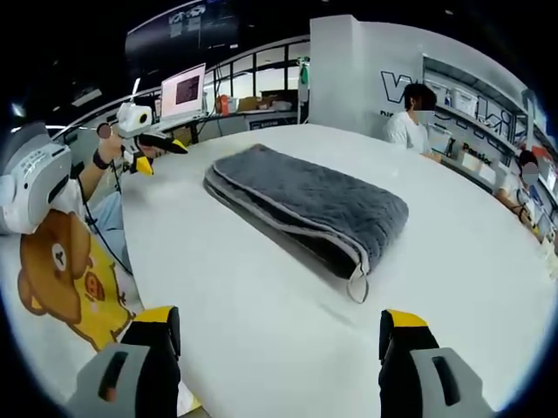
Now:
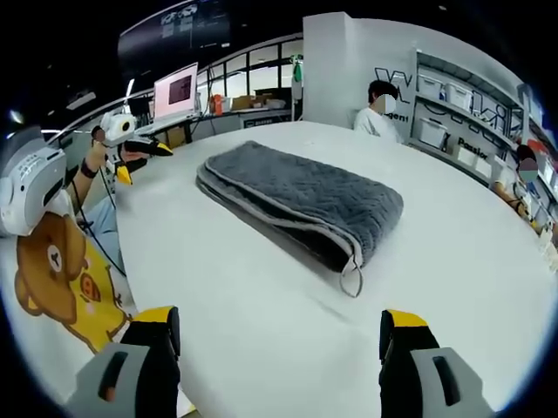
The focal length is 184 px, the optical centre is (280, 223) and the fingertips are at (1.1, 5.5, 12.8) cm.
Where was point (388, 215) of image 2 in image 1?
[393, 223]
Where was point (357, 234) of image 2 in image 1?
[364, 242]
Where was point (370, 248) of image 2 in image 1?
[376, 256]
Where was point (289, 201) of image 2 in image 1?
[298, 207]
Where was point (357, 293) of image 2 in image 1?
[363, 300]
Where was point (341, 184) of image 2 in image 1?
[348, 190]
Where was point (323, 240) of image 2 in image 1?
[331, 248]
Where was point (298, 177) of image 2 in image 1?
[306, 182]
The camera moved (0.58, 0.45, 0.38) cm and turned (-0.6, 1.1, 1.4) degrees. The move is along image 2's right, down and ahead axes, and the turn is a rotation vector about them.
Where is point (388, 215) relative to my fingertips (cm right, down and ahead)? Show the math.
In image 1: (393, 223)
Lens distortion: too large to triangulate
Estimated depth ≈ 18.9 cm
Right of the camera ≈ 12.6 cm
Down from the camera ≈ -0.9 cm
From the fingertips = (right, down, depth) - fingertips = (12.6, -0.9, 18.9) - (1.1, 5.5, 12.8) = (11.5, -6.4, 6.1) cm
Between the fingers? no
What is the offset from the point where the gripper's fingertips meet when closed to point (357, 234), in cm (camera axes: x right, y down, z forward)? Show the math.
In image 1: (364, 242)
Lens distortion: small
Corrected for the turn = (364, 242) rotated by (0.6, -1.1, -1.4) degrees = (360, 238)
Shift in y = 238 - 234 = 4 px, too small to triangulate
Estimated depth ≈ 16.1 cm
Right of the camera ≈ 7.2 cm
Down from the camera ≈ 1.1 cm
From the fingertips = (right, down, depth) - fingertips = (7.2, 1.1, 16.1) - (1.1, 5.5, 12.8) = (6.1, -4.4, 3.3) cm
Between the fingers? no
